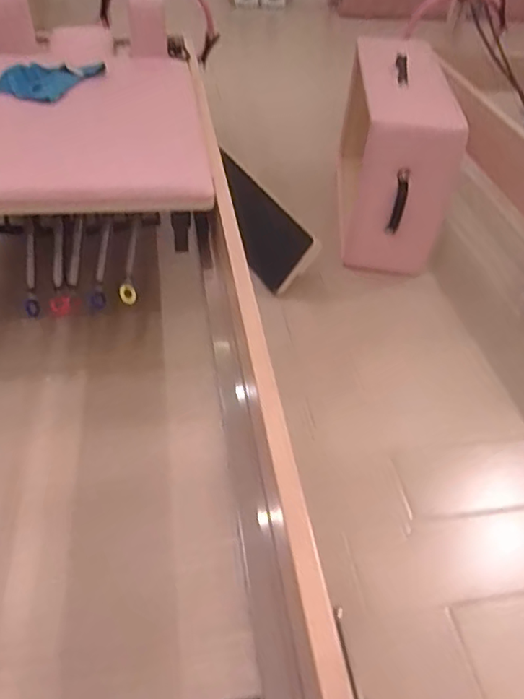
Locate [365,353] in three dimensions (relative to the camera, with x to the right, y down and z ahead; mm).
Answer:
(235, 9, 1269)

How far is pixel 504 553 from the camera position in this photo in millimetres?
961

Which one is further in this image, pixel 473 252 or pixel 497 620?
pixel 473 252

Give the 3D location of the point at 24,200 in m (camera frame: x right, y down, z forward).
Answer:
(-0.425, -0.267, 1.005)

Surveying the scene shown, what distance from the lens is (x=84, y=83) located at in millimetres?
1316

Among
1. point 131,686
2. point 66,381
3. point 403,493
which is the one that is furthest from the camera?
point 66,381

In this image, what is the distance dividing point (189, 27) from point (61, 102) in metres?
0.652

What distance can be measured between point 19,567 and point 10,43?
4.211ft

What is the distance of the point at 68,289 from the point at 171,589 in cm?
58.4

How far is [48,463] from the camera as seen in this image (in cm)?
102.6

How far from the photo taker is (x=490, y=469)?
108.8 centimetres

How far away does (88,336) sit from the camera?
4.044ft

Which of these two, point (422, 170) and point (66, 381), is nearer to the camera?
point (66, 381)

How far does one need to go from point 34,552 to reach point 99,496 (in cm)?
13.4

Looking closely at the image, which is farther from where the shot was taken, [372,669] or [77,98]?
[77,98]

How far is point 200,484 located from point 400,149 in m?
0.878

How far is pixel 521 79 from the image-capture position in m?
2.001

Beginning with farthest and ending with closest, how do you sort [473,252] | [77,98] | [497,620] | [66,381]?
[473,252] > [77,98] > [66,381] > [497,620]

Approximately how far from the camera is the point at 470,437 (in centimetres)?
113.6

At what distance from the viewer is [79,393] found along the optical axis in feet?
3.758

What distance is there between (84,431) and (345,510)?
51.6 cm

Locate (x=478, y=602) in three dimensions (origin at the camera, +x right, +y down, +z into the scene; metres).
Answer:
(0.345, 0.403, 0.893)

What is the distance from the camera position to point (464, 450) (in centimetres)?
111.4
